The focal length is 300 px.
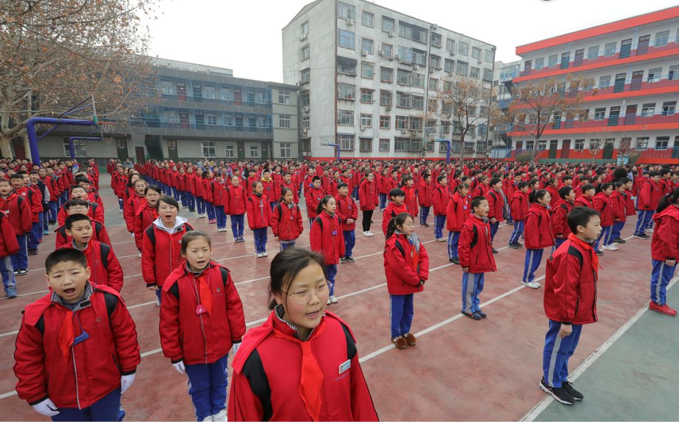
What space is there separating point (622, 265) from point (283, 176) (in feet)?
34.7

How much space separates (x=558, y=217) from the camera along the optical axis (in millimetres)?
5992

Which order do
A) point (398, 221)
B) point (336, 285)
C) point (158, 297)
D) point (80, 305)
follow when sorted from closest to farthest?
1. point (80, 305)
2. point (398, 221)
3. point (158, 297)
4. point (336, 285)

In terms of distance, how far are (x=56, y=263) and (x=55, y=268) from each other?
1.4 inches

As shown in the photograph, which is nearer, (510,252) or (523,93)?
(510,252)

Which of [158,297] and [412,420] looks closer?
[412,420]

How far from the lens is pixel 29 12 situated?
6.95m

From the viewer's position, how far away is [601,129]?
99.7 feet

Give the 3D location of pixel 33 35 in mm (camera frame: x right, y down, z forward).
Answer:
(-10332, -5913, 10055)

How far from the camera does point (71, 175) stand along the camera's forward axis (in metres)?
14.2

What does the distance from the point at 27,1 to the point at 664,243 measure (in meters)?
13.1

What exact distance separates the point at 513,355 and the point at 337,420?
3337 mm

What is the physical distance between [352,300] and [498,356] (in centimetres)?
234

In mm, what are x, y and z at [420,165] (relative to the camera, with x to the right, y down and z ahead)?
(5942, -3329, 21938)

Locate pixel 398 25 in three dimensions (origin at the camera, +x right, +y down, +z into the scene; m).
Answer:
(6.74, -21.26, 34.19)

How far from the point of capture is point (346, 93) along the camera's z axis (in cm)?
3186

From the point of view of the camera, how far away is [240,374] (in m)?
1.34

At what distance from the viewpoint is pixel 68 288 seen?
2143mm

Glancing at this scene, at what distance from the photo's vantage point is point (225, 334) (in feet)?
8.93

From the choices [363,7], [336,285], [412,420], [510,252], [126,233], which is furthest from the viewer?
[363,7]

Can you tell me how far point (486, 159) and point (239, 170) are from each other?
36.9 m

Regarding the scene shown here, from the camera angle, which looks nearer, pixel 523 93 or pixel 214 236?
pixel 214 236

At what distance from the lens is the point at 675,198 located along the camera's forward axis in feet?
15.6
